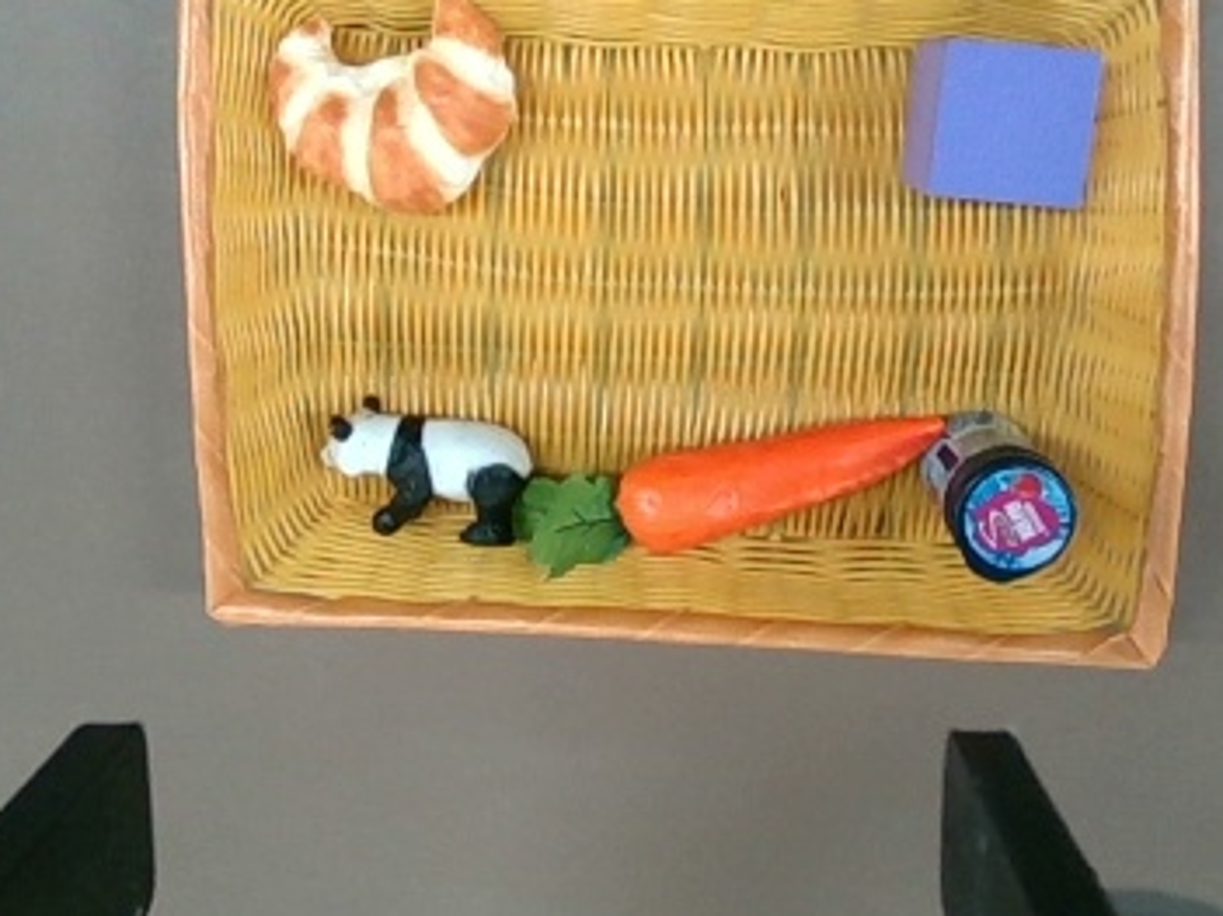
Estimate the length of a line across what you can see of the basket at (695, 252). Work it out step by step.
True size ≈ 39.9 cm
Edge pixels: (186, 277), (1192, 309)
Size in pixels = √((1192 - 186)² + (309 - 277)²) = 1007 px
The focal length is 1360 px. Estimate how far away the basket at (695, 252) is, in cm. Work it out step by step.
Distance = focal length · true size / size in pixels = 1360 · 39.9 / 1007 = 53.9 cm
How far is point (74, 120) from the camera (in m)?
0.599
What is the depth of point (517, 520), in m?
0.586
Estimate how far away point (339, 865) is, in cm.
63.9
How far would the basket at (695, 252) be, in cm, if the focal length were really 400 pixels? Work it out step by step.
Distance = focal length · true size / size in pixels = 400 · 39.9 / 1007 = 15.8 cm
